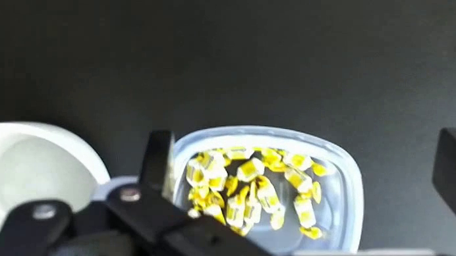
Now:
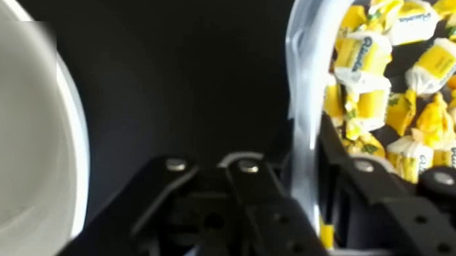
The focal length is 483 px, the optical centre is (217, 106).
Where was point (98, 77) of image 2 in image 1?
[120, 165]
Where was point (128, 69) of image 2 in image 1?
[136, 164]
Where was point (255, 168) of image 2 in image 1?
on the gripper
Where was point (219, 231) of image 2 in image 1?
on the gripper
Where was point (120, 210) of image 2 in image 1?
on the gripper
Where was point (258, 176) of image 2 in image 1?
on the gripper
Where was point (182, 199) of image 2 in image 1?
on the gripper
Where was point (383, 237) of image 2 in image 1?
on the gripper
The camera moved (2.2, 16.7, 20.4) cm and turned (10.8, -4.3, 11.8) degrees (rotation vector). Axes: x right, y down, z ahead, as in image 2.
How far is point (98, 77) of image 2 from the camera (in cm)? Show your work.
Match in image 1: (120, 165)
Lens distortion: small
Without the rotation = (120, 165) rotated by (-10.8, 4.3, -11.8) degrees = (178, 275)
Disparity in y = 275 - 77 = 198 px
Pixels from centre = 275 - 106 = 169 px
Depth = (focal length · move down - pixels from centre · move ahead) / disparity = (483 · 16.7 - 169 · 20.4) / 198 = (8066.1 - 3447.6) / 198 = 4618.5 / 198 = 23.3 cm
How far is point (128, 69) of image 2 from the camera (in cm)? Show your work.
Match in image 1: (136, 164)
Lens distortion: small
Without the rotation = (136, 164) rotated by (-10.8, 4.3, -11.8) degrees = (194, 271)
Disparity in y = 271 - 69 = 202 px
Pixels from centre = 271 - 106 = 165 px
Depth = (focal length · move down - pixels from centre · move ahead) / disparity = (483 · 16.7 - 165 · 20.4) / 202 = (8066.1 - 3366) / 202 = 4700.1 / 202 = 23.3 cm
